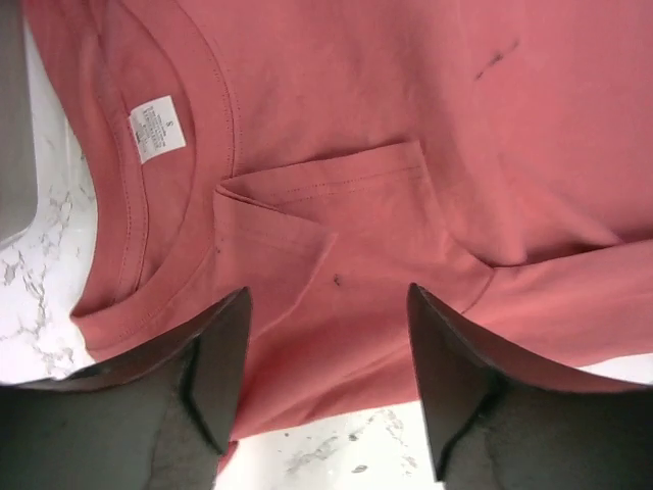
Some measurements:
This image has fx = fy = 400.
**Question:** Please tell me the depth of the point at (438,324) as seen from the camera.
**Answer:** 10.4 centimeters

**Question:** Tell me whether the point at (629,84) is closer to the camera than the point at (343,18).
**Answer:** no

**Question:** How far would I have to move to get from the point at (374,15) to the point at (629,84) in a straight line?
**Answer:** 17.2 centimeters

**Question:** Depth reading at the point at (74,91)?
**Answer:** 19.7 centimeters

**Question:** What's the z-distance of the point at (336,121) from the camera?
**Answer:** 22.7 centimeters

